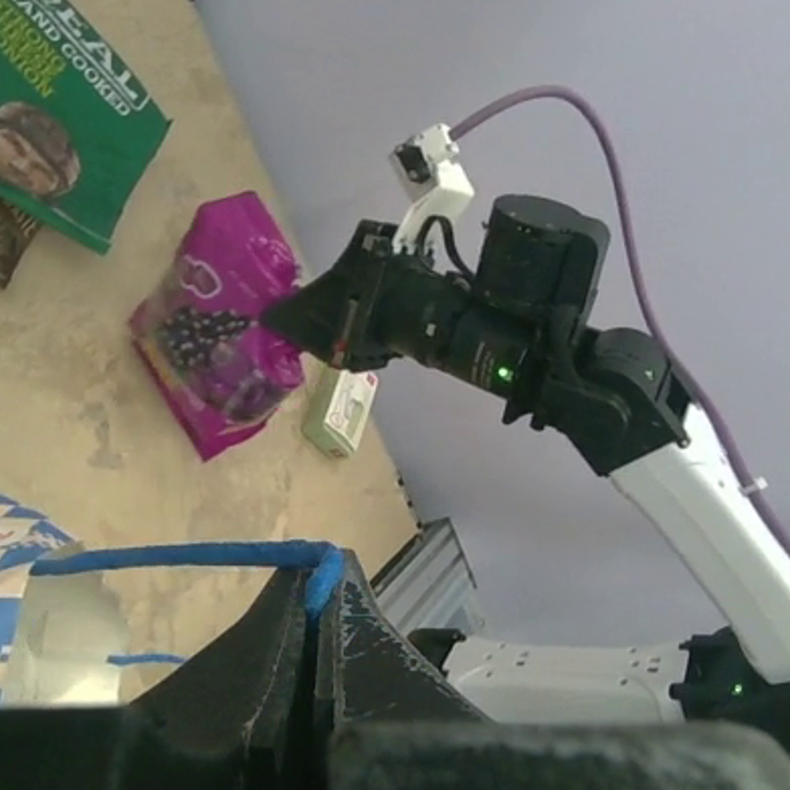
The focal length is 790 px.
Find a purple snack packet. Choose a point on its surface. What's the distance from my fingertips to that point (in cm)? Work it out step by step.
Where the fingertips would meet: at (322, 563), depth ≈ 14.8 cm
Purple snack packet: at (223, 372), depth ≈ 60.8 cm
Forward = object depth - fingertip depth = 60.8 - 14.8 = 46.0 cm
Right of the fingertips ≈ -10.2 cm
Down from the fingertips ≈ -7.0 cm
Straight-line distance = sqrt(forward^2 + right^2 + down^2) = sqrt(46.0^2 + (-10.2)^2 + (-7.0)^2) = 47.6 cm
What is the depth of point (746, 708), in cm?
49.5
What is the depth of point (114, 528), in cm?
62.2
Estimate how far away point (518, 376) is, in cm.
48.0
